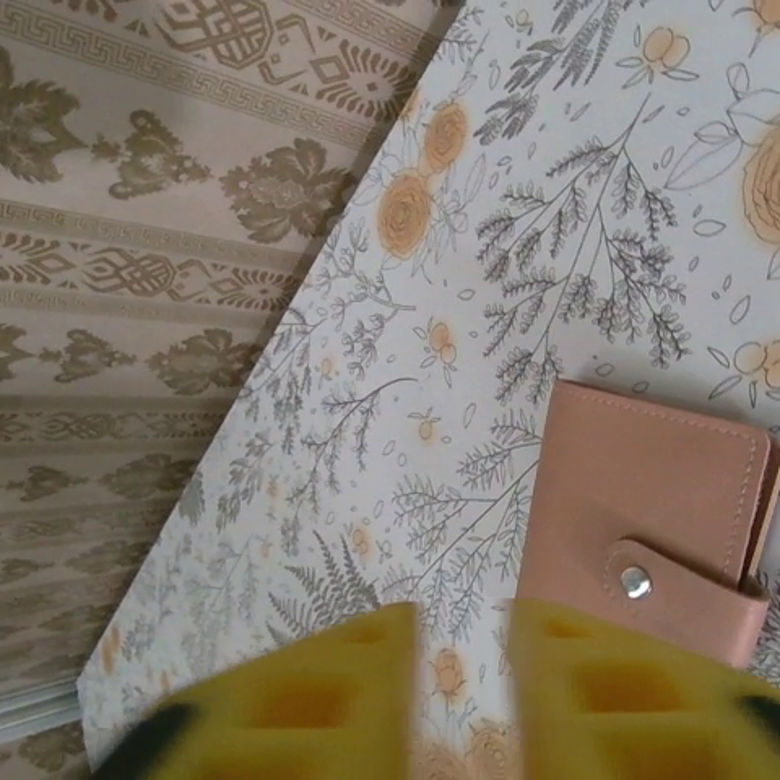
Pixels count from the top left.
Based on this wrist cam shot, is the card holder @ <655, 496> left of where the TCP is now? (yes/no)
no
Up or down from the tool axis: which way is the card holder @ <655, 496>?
down
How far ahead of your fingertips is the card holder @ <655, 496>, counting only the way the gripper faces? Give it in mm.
~84 millimeters
